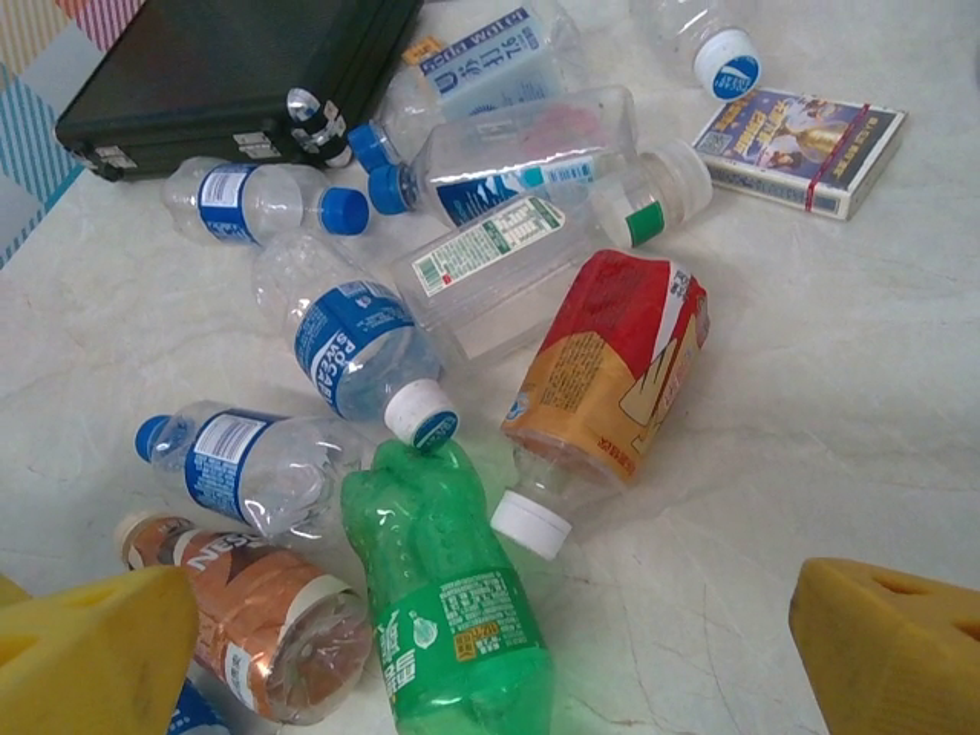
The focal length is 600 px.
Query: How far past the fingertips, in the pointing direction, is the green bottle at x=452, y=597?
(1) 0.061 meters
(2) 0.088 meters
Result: 2
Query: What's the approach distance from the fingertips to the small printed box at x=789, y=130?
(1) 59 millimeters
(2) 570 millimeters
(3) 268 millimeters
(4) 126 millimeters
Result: 3
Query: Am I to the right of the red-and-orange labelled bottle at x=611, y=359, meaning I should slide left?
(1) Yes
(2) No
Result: 2
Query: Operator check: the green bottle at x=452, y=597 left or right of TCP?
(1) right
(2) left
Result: 2
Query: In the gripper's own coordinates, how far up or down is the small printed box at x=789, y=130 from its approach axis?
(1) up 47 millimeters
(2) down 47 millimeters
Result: 1
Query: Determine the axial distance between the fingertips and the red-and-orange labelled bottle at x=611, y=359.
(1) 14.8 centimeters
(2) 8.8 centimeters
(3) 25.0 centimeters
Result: 1
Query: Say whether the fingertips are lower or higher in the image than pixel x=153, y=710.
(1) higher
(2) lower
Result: 1
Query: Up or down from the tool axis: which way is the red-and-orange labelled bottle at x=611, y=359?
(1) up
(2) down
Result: 2
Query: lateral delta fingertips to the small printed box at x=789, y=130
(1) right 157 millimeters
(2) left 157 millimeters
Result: 1
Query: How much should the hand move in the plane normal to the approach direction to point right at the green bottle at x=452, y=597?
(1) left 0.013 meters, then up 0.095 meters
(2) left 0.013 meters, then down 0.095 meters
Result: 2
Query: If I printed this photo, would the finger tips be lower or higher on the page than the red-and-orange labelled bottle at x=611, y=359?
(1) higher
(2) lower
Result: 2
